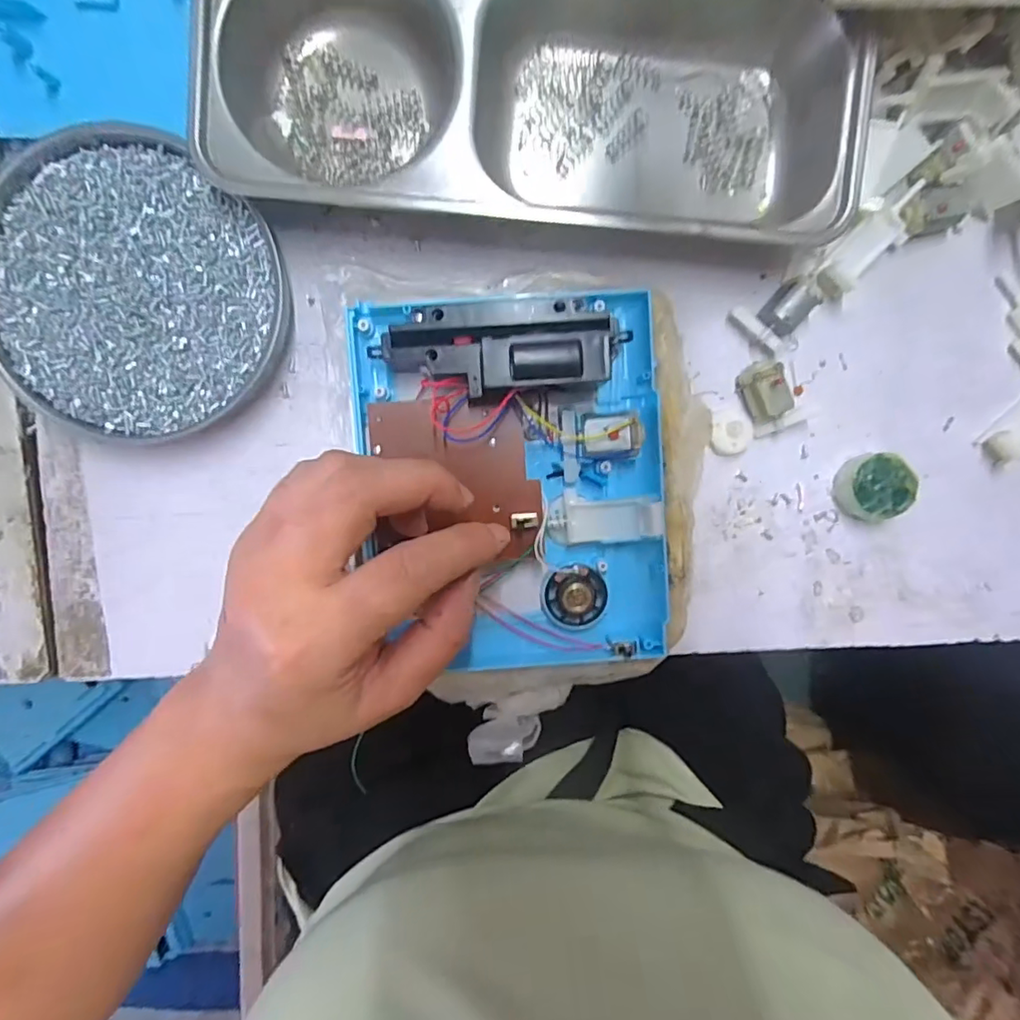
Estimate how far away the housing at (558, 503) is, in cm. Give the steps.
Edge pixels: (510, 294), (510, 670)
Physical span ≈ 16.3 cm
Span in pixels = 670 - 294 = 376 px
Focal length ≈ 560 px
Distance = focal length * physical span / span in pixels = 560 * 16.3 / 376 = 24.3 cm
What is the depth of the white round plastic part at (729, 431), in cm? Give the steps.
Edge pixels: (731, 410), (731, 457)
Physical span ≈ 2.4 cm
Span in pixels = 457 - 410 = 47 px
Distance = focal length * physical span / span in pixels = 560 * 2.4 / 47 = 28.6 cm
